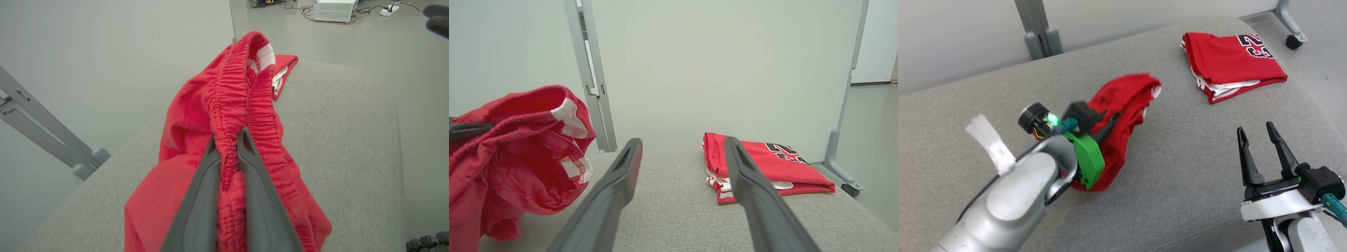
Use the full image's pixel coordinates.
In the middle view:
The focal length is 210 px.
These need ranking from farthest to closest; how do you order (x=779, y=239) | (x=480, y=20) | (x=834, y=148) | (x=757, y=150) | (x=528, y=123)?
(x=834, y=148) > (x=480, y=20) > (x=757, y=150) > (x=528, y=123) > (x=779, y=239)

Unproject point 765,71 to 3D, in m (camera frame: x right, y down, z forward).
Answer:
(0.352, -0.206, 0.787)

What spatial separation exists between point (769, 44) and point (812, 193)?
1.934 ft

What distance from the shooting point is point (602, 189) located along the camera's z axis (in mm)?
77

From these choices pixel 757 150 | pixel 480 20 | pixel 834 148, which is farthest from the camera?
pixel 834 148

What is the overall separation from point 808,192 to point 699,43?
0.581 metres

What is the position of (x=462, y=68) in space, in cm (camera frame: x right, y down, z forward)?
(-75.8, -20.5, 71.8)

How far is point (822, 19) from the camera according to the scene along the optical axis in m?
0.730

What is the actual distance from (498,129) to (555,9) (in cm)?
66.2

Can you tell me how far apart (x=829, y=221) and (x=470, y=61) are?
109.9cm

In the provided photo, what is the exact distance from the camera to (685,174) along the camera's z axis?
0.414 m

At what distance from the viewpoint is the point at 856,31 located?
0.751m

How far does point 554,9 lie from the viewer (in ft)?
2.210

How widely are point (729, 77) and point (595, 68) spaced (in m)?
0.494

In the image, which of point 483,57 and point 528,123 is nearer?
point 528,123

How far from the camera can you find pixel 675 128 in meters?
0.848

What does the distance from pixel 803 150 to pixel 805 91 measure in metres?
0.277

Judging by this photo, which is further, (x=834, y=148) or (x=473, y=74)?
(x=834, y=148)

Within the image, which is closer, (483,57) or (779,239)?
(779,239)

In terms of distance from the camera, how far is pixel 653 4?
684 mm

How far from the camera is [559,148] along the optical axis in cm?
22.4

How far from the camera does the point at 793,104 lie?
84.2 centimetres

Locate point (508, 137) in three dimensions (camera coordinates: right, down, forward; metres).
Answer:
(-0.150, 0.011, 0.188)
